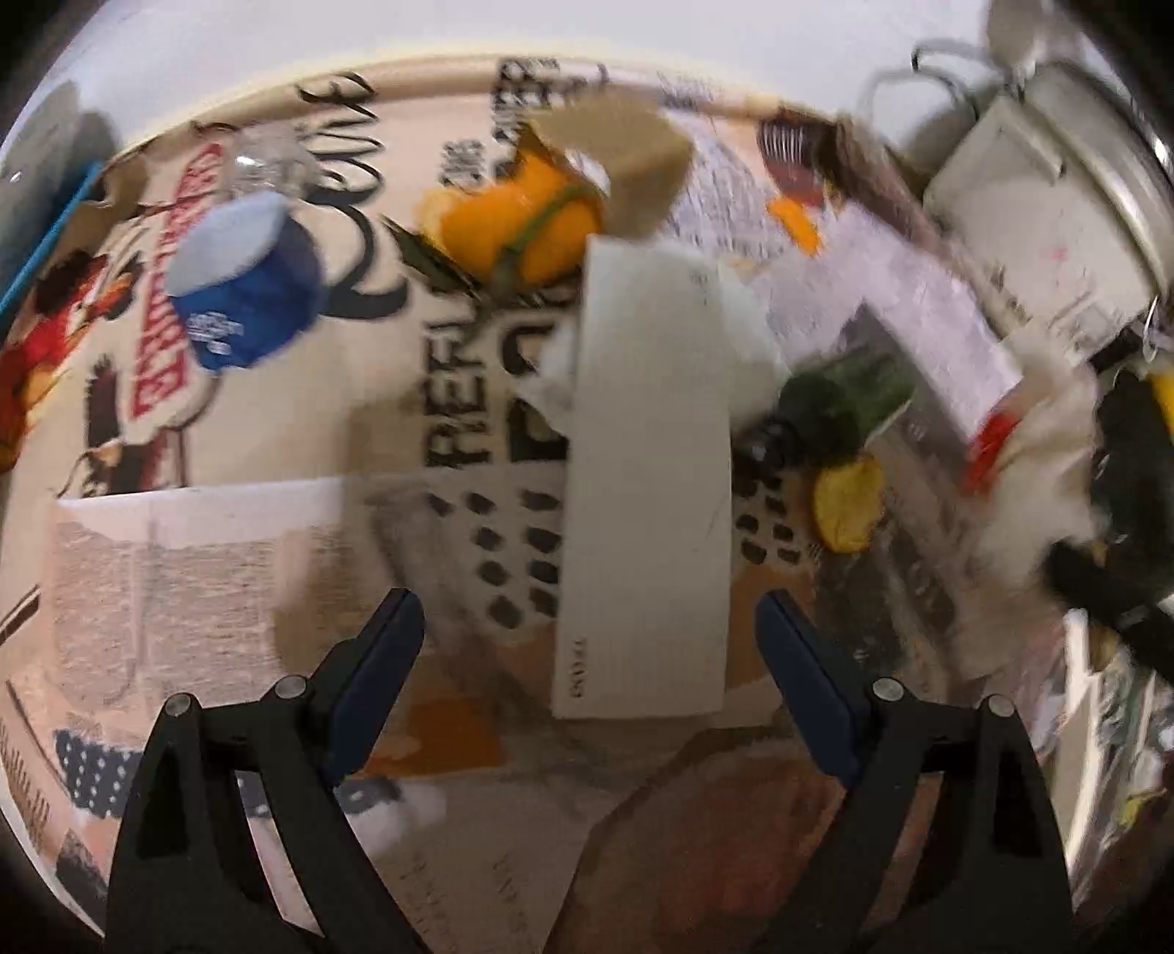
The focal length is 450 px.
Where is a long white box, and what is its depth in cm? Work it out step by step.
Position in the image: (646, 485)
Edges: (567, 477), (731, 487)
Size in pixels = sqrt((731 - 567)^2 + (487 - 477)^2) = 164 px
Real size: about 5.0 cm
Distance = focal length * real size / size in pixels = 450 * 5.0 / 164 = 13.7 cm
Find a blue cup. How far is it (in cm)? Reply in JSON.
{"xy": [243, 294], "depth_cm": 11.6}
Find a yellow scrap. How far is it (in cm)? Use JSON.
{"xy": [848, 507], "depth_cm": 16.0}
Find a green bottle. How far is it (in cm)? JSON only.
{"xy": [844, 397], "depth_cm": 14.3}
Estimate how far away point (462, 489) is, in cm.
14.2
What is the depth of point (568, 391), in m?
0.14
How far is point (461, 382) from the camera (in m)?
0.15
